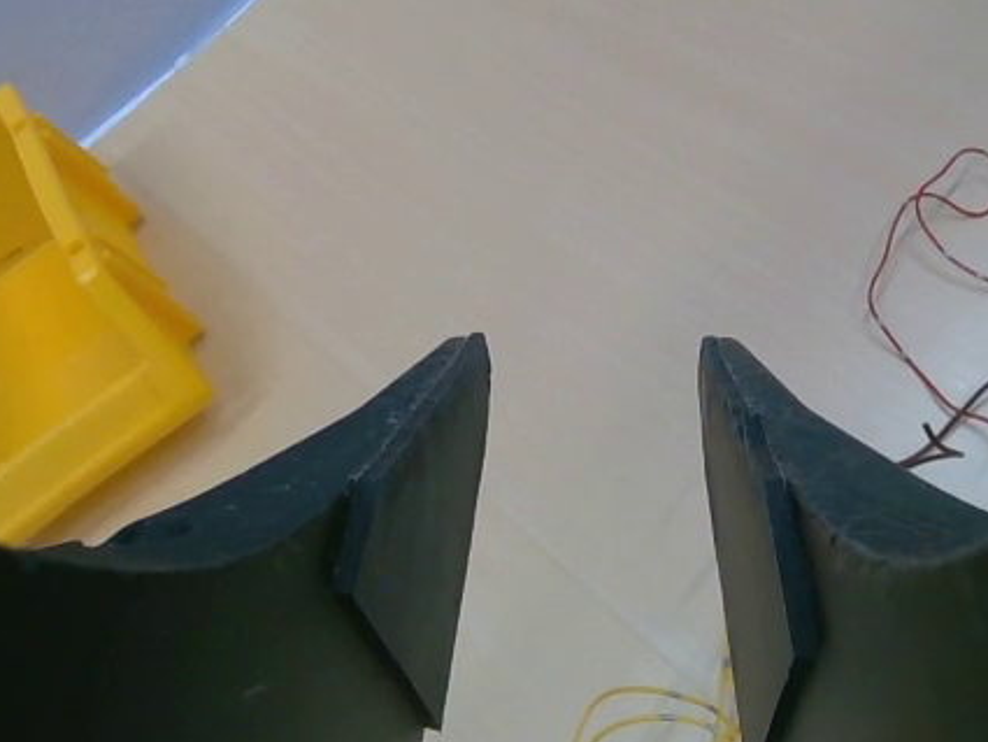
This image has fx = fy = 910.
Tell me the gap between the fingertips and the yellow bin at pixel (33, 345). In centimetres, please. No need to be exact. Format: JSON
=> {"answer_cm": 40}
